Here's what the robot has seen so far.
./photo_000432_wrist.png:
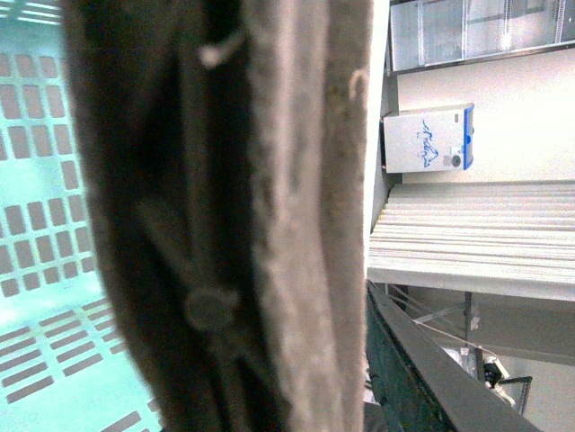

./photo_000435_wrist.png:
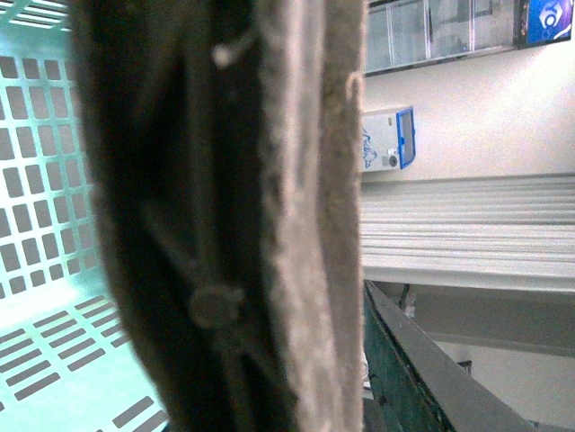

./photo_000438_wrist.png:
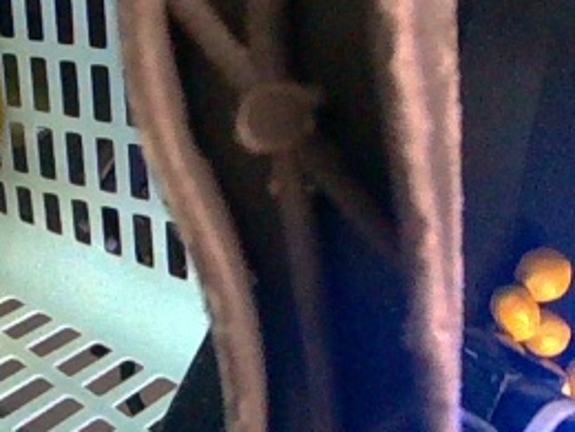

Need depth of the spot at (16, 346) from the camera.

The spot at (16, 346) sits 30.3 centimetres from the camera.

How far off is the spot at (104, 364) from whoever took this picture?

Measured from the camera, the spot at (104, 364) is 29.6 centimetres away.

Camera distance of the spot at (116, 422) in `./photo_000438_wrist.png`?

The estimated depth of the spot at (116, 422) in `./photo_000438_wrist.png` from the camera is 27.1 centimetres.

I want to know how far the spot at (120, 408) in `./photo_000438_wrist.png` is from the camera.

Looking through the camera, the spot at (120, 408) in `./photo_000438_wrist.png` is about 27.8 centimetres away.

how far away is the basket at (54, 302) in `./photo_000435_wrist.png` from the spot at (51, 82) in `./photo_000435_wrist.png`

Between the spot at (51, 82) in `./photo_000435_wrist.png` and the basket at (54, 302) in `./photo_000435_wrist.png`, the distance is 17.6 centimetres.

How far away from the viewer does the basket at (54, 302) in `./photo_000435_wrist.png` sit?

The photo places the basket at (54, 302) in `./photo_000435_wrist.png` at a depth of 28.8 centimetres.

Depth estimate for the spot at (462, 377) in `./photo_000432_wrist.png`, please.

Looking through the camera, the spot at (462, 377) in `./photo_000432_wrist.png` is about 6.4 centimetres away.

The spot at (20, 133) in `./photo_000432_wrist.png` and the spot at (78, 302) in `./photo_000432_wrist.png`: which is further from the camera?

Of the two, the spot at (20, 133) in `./photo_000432_wrist.png` and the spot at (78, 302) in `./photo_000432_wrist.png`, the farther is the spot at (78, 302) in `./photo_000432_wrist.png`.

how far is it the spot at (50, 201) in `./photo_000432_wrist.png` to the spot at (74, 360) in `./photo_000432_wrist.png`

In the real scene, the spot at (50, 201) in `./photo_000432_wrist.png` and the spot at (74, 360) in `./photo_000432_wrist.png` are separated by 12.0 centimetres, point to point.

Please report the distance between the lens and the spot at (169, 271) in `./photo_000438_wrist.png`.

Measured from the camera, the spot at (169, 271) in `./photo_000438_wrist.png` is 29.4 centimetres away.

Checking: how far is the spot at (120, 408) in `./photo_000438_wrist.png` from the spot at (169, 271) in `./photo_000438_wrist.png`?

The vector from the spot at (120, 408) in `./photo_000438_wrist.png` to the spot at (169, 271) in `./photo_000438_wrist.png` has a length of 4.7 centimetres.

